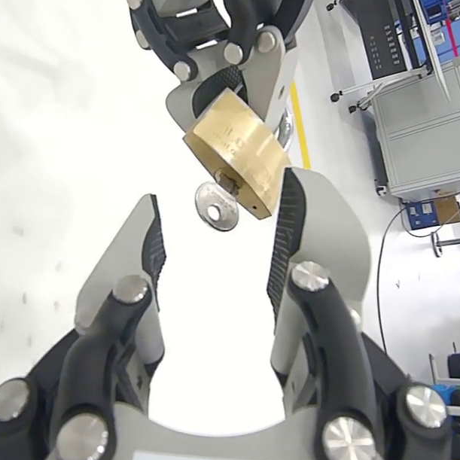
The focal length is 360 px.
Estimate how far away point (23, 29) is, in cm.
30.4
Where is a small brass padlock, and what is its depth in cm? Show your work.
Position in the image: (237, 149)
Edge pixels: (218, 182), (270, 130)
Span in pixels = sqrt((270 - 218)^2 + (182 - 130)^2) = 74 px
Real span: about 3.0 cm
Depth = focal length * real span / span in pixels = 360 * 3.0 / 74 = 14.6 cm
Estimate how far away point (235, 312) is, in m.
0.399
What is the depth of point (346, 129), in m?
2.794
